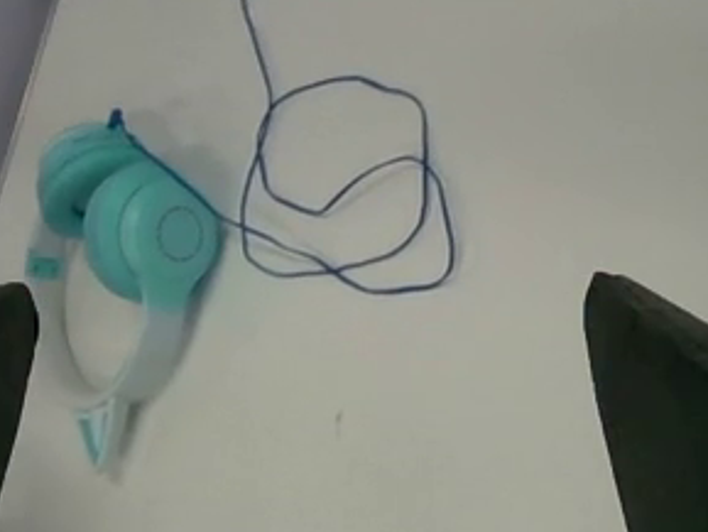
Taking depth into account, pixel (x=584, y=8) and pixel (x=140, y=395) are 0.365 metres apart.
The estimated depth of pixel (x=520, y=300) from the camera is 0.479 metres.
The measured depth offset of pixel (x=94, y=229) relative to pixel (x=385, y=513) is 0.087 metres.
